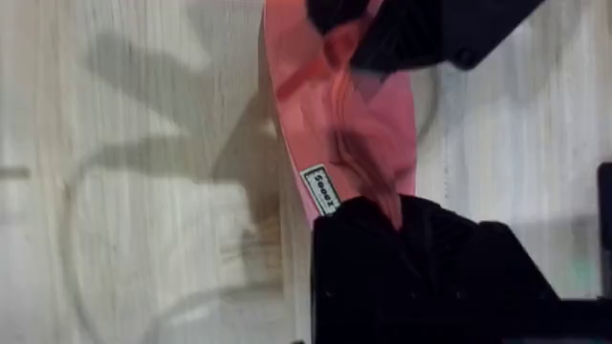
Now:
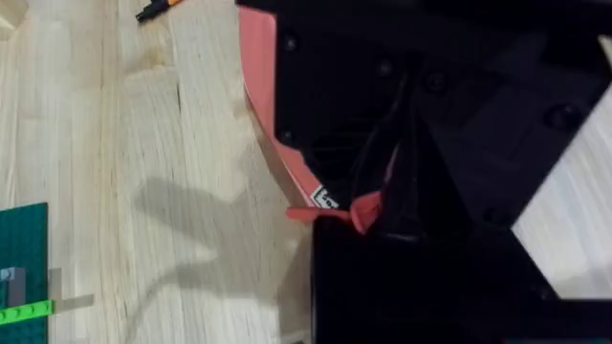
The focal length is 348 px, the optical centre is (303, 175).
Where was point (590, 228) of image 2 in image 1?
[529, 190]
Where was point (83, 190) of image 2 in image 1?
[14, 43]
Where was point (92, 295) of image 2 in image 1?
[27, 168]
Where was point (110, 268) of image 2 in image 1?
[49, 143]
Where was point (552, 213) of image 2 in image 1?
[503, 170]
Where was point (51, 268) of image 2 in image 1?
out of view
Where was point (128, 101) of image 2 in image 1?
out of view
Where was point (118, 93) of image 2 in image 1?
out of view
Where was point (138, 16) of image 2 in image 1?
out of view
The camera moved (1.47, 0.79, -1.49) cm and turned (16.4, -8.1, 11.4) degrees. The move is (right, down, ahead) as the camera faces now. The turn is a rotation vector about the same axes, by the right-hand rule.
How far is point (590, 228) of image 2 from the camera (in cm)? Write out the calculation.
Match in image 1: (529, 190)
Lens distortion: small
Corrected for the turn = (529, 190) rotated by (-16.4, 8.1, -11.4) degrees = (626, 242)
Parallax in x = 626 - 590 = 36 px
Pixels from centre = 626 - 303 = 323 px
Depth = (focal length * move right - pixels from centre * move ahead) / parallax = (348 * 1.47 - 323 * (-1.49)) / 36 = (511.56 - (-481.27)) / 36 = 992.83 / 36 = 27.6 cm
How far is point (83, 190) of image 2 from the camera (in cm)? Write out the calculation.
Match in image 1: (14, 43)
Lens distortion: small
Corrected for the turn = (14, 43) rotated by (-16.4, 8.1, -11.4) degrees = (90, 201)
Parallax in y = 201 - 190 = 11 px
Pixels from centre = 201 - 175 = 26 px
Depth = (focal length * move down - pixels from centre * move ahead) / parallax = (348 * 0.79 - 26 * (-1.49)) / 11 = (274.92 - (-38.74)) / 11 = 313.66 / 11 = 28.5 cm
